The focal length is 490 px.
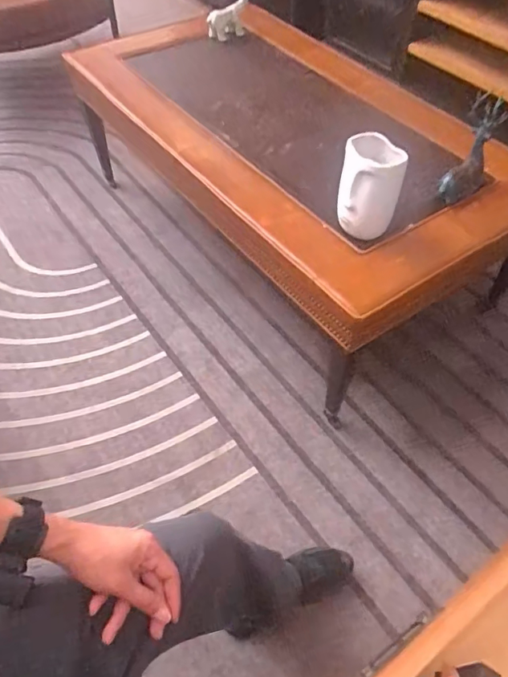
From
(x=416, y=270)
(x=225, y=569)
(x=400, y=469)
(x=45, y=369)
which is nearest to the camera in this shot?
(x=225, y=569)

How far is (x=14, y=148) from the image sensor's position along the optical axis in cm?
224.5

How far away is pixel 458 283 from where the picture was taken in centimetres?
119.0

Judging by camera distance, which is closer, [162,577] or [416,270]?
[162,577]

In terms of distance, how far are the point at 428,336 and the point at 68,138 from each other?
5.836ft

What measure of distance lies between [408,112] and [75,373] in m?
1.285

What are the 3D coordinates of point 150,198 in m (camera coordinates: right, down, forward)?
(-0.398, -0.532, 1.949)

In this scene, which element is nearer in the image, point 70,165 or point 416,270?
point 416,270

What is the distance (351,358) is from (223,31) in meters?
1.310

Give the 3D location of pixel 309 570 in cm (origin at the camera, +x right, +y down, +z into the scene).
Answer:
(12.2, 50.8, 102.3)

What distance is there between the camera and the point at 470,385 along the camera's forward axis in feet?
4.467

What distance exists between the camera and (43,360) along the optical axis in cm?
149.2

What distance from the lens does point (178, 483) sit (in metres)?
1.259

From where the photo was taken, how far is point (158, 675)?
94.1 centimetres

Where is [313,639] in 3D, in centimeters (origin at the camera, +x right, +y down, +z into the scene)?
(12.4, 62.8, 96.1)

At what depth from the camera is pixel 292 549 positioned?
1084mm

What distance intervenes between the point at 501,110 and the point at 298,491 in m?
1.012

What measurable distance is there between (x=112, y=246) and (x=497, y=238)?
1356 millimetres

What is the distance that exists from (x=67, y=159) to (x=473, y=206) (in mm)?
1669

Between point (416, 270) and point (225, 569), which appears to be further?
point (416, 270)

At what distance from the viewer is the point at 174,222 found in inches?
73.27

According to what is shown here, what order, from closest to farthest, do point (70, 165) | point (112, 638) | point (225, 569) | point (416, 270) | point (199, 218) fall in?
point (112, 638) < point (225, 569) < point (416, 270) < point (199, 218) < point (70, 165)

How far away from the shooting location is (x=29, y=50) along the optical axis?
2.352 meters
